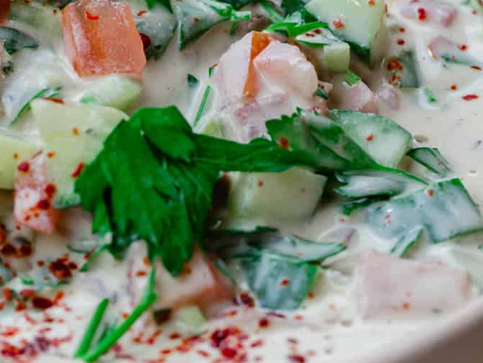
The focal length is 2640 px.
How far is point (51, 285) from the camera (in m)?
0.346
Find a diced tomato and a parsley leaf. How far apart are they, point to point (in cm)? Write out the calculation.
Diced tomato: at (264, 70), depth: about 36.2 cm
Parsley leaf: at (192, 166), depth: about 34.8 cm
Difference in the image plane: about 1.6 cm
Depth difference = 36.2 - 34.8 = 1.4 cm
Straight-line distance = sqrt(difference in the image plane^2 + depth difference^2) = sqrt(1.6^2 + 1.4^2) = 2.1 cm
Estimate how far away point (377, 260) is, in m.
0.343
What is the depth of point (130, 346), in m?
0.338
